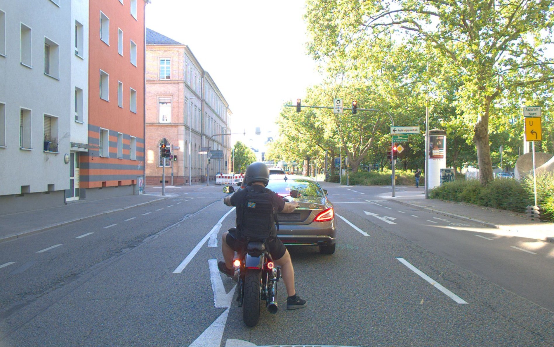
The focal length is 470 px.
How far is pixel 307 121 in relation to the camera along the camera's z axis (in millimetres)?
70085

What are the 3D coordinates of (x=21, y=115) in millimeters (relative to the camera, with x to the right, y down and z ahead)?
(-8615, -1859, 15943)

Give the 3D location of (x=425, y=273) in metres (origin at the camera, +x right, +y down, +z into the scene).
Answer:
(2.28, 1.46, 7.25)

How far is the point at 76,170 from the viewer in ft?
70.7

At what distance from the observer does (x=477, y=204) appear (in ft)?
66.9

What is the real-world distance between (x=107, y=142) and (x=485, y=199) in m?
18.4

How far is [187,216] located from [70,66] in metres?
8.54

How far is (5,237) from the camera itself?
11.1 m

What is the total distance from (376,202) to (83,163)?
14.7m

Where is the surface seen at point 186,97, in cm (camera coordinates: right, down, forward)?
(-949, -756, 4927)

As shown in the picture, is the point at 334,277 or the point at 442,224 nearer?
the point at 334,277

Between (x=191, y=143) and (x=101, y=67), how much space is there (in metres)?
30.1

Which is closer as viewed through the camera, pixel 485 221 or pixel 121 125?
pixel 485 221

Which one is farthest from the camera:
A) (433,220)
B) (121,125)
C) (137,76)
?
(137,76)

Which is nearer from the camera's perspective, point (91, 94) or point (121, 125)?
point (91, 94)

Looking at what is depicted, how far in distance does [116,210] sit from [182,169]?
1166 inches

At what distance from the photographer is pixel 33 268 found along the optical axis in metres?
7.86

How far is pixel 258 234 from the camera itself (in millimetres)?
4814

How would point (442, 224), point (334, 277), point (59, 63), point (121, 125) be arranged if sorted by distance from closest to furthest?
point (334, 277) < point (442, 224) < point (59, 63) < point (121, 125)

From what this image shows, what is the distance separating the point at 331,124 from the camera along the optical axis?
5777 centimetres

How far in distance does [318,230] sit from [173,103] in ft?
139

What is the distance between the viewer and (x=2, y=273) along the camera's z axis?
7.43 m

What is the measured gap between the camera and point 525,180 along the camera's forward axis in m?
16.8
